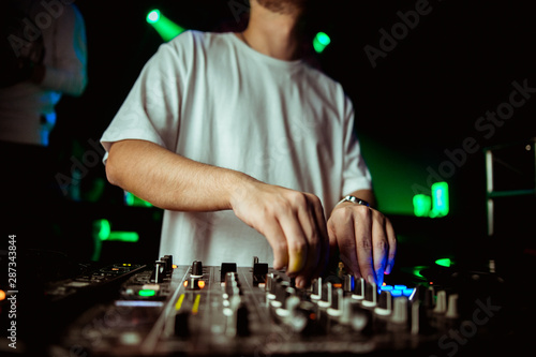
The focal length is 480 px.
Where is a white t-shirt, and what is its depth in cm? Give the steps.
Position in the image: (240, 134)
Endpoints: (135, 85), (369, 188)
Apparent span = sqrt((369 - 135)**2 + (188 - 85)**2) = 256 px
Physical span ~ 50.0 cm
Distance = focal length * physical span / apparent span = 480 * 50.0 / 256 = 93.8 cm
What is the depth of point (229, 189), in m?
0.589
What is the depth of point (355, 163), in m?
1.062
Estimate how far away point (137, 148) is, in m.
0.723
